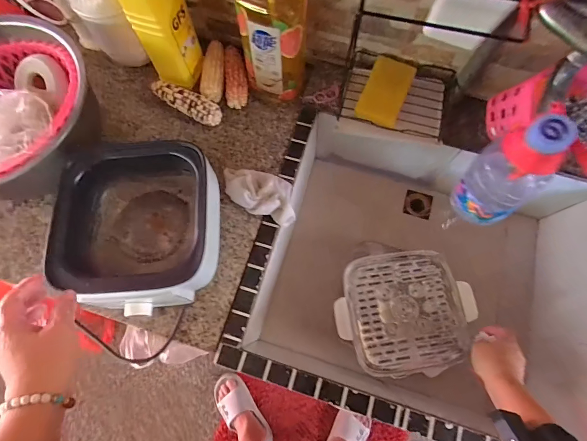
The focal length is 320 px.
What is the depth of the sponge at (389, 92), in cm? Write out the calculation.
Edge pixels: (397, 60), (372, 123)
Physical size ≈ 12.3 cm
Size in pixels = √((397 − 372)² + (123 − 60)²) = 68 px
Distance = focal length × physical size / size in pixels = 320 × 12.3 / 68 = 57.9 cm
